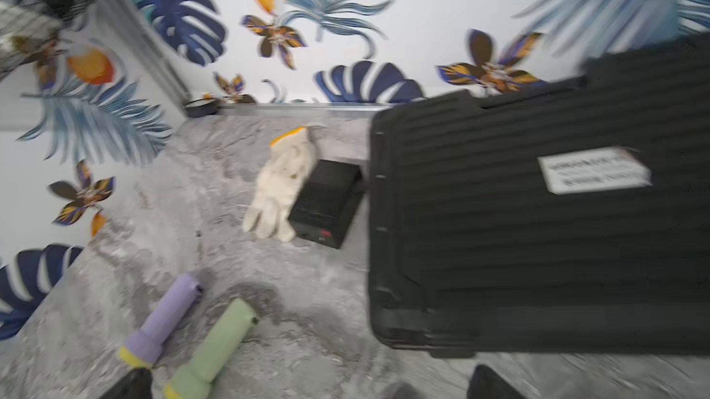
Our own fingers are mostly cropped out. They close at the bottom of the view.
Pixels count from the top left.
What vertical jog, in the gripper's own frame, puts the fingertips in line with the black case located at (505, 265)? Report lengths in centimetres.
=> down 7.3 cm
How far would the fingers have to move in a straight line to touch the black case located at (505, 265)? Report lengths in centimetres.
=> 23.0 cm
